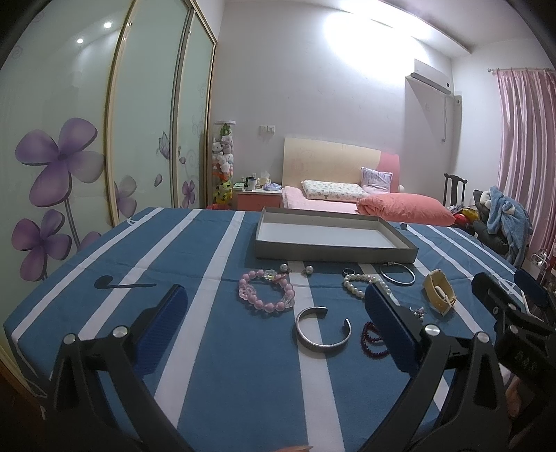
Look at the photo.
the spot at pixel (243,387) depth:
0.15 m
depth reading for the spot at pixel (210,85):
1.96 m
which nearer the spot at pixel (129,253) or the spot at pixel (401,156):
the spot at pixel (129,253)
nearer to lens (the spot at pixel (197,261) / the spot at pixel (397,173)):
the spot at pixel (197,261)
